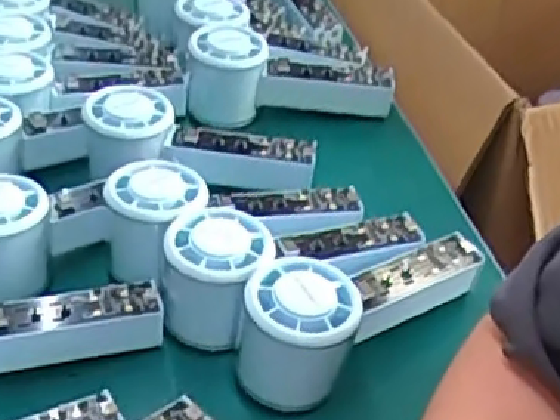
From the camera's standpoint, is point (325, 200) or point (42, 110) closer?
point (325, 200)

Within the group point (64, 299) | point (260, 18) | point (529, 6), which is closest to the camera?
point (64, 299)

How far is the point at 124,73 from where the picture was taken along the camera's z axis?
64.9cm

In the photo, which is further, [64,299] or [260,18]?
[260,18]

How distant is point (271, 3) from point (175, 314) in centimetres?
37.3

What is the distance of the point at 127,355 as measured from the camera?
471 millimetres

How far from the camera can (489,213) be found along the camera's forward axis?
679 mm

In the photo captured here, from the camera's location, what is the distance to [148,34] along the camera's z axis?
704mm

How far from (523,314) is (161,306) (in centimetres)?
18.9

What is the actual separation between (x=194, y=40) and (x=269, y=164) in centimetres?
12.9

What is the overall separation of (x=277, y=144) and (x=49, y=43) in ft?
0.663

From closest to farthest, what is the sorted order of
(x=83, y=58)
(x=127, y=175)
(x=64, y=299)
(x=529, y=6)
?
(x=64, y=299), (x=127, y=175), (x=83, y=58), (x=529, y=6)

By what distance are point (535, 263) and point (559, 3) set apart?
68.8cm

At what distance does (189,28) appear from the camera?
0.675 meters

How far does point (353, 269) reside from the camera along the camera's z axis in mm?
484

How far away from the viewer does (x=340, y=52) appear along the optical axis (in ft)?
2.285

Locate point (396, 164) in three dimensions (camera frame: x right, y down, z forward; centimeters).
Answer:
(8.9, -3.4, 66.3)

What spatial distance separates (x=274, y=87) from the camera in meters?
0.645

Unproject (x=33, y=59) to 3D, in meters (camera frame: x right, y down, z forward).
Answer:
(-0.173, -0.105, 0.607)

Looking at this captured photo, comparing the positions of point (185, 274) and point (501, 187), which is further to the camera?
point (501, 187)

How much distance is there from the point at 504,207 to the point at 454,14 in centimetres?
36.8

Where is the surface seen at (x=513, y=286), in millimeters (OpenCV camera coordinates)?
(106, 35, 393)

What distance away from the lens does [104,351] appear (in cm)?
46.4
